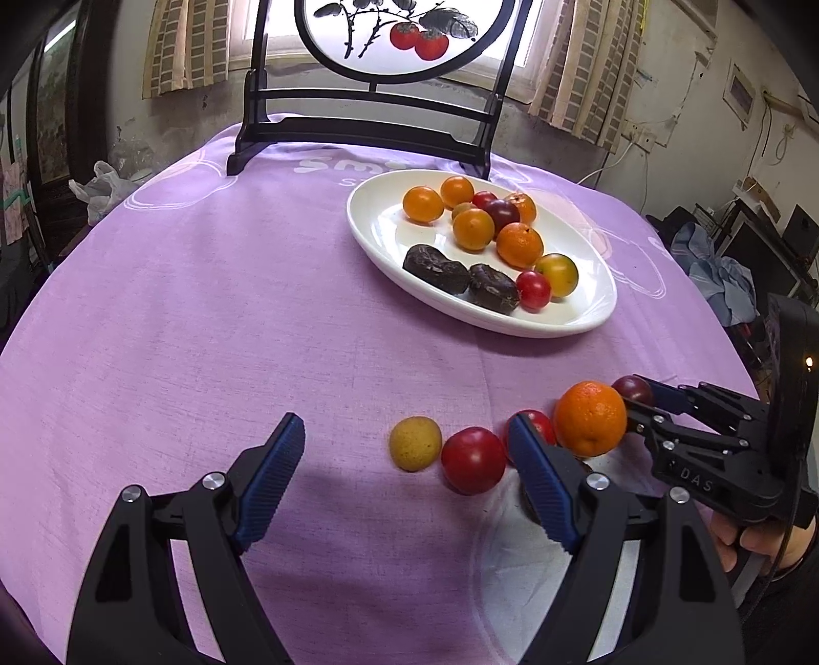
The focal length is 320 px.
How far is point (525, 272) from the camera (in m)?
0.226
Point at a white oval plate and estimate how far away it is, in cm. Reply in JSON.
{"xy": [388, 225], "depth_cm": 27.5}
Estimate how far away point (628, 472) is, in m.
0.159
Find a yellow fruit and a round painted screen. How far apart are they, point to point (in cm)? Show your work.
Yellow fruit: pixel (414, 441), depth ≈ 13.6 cm
Round painted screen: pixel (369, 133), depth ≈ 37.8 cm
Offset in the image plane ≈ 34.1 cm
Depth offset = 37.8 - 13.6 = 24.2 cm
Total distance = sqrt(offset in the image plane^2 + depth offset^2) = sqrt(34.1^2 + 24.2^2) = 41.8 cm
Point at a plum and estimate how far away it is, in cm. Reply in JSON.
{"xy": [632, 391], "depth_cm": 16.9}
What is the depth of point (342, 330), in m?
0.194
